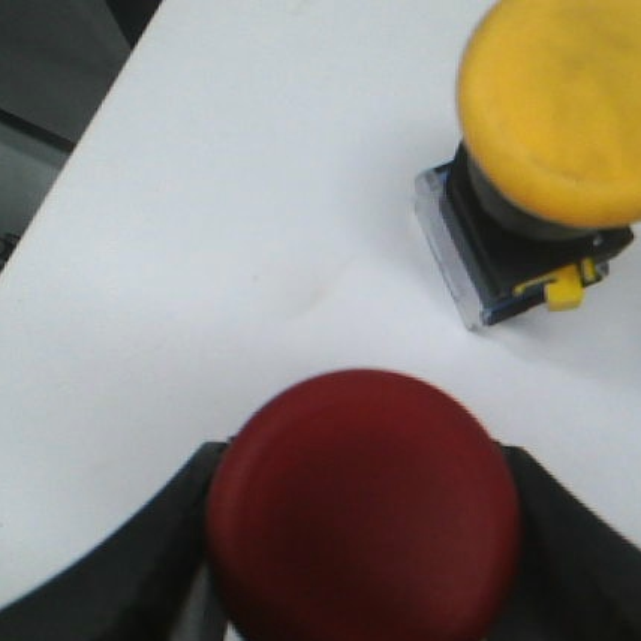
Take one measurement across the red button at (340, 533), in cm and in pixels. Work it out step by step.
Actual span ≈ 3.9 cm
Opposite edges: (207, 533), (517, 533)
Span in the image = 517 - 207 = 310 px
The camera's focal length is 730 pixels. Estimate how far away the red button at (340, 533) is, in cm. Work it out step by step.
Depth = focal length * actual span / span in the image = 730 * 3.9 / 310 = 9.2 cm
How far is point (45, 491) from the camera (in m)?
0.16
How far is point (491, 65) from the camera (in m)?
0.10
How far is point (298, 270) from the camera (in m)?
0.17
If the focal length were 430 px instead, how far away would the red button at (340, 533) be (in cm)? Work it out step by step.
Depth = focal length * actual span / span in the image = 430 * 3.9 / 310 = 5.4 cm
